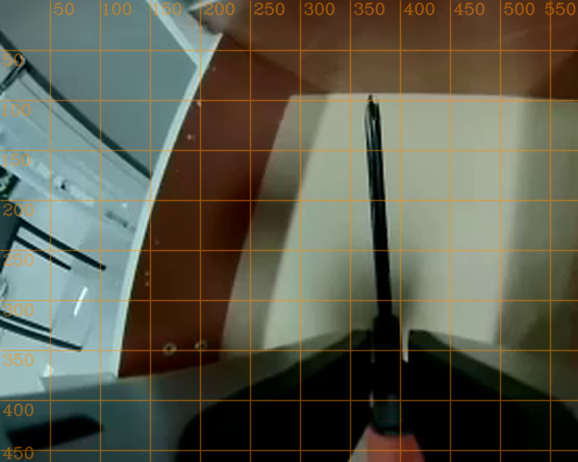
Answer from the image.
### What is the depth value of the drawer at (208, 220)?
About 25.9 cm.

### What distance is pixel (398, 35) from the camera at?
About 16.6 cm.

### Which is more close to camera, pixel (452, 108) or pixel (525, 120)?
Pixel (525, 120).

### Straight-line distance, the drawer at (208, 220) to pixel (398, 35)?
About 19.7 cm.

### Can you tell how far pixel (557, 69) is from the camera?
About 12.8 cm.

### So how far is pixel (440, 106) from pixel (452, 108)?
About 1.0 cm.

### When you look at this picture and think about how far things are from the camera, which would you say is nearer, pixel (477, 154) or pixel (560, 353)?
Pixel (560, 353).

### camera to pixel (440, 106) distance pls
About 20.2 cm.

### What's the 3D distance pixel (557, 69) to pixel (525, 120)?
About 4.4 cm.

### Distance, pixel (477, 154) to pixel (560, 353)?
About 14.4 cm.

